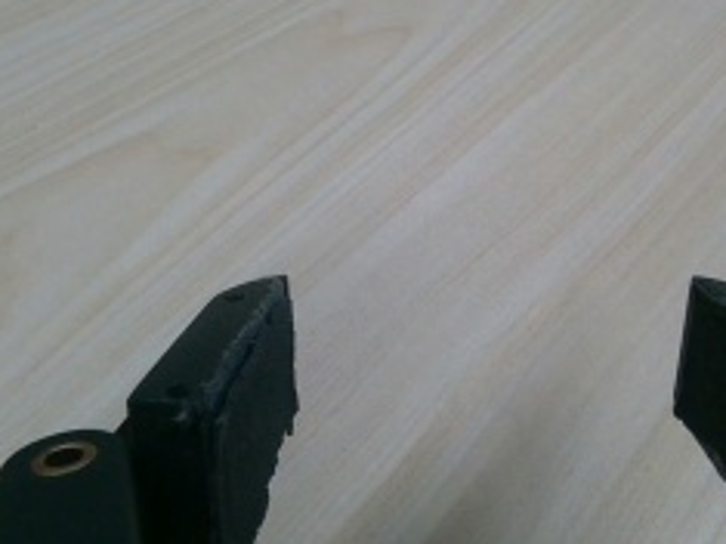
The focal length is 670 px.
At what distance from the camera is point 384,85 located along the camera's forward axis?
20.9 centimetres

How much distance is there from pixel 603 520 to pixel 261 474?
8.5cm

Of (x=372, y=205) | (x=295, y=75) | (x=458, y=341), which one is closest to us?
(x=458, y=341)

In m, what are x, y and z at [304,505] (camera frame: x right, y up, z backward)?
(-0.012, -0.048, -0.140)

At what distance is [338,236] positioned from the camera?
0.582ft

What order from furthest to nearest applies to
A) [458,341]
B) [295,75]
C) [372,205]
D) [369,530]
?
[295,75], [372,205], [458,341], [369,530]

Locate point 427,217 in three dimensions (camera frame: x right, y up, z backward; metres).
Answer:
(0.018, 0.015, -0.181)

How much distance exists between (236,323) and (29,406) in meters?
0.09

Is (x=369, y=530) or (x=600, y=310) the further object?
(x=600, y=310)

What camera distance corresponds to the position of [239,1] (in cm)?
22.9

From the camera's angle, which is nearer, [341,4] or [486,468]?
[486,468]

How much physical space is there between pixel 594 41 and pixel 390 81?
74 millimetres

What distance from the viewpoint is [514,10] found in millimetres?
231

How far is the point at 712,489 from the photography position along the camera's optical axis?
0.462ft

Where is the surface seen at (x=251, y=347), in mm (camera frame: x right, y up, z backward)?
(-14, -10, -86)

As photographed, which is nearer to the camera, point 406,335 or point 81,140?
point 406,335

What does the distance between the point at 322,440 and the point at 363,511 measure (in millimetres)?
18

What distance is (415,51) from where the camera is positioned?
21.8 cm

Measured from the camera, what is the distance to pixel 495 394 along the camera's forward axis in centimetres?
15.3

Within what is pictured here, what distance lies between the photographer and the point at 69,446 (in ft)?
0.24

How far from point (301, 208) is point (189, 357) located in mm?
104

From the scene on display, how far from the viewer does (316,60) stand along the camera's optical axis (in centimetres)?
21.4

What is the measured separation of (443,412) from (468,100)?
0.10 meters
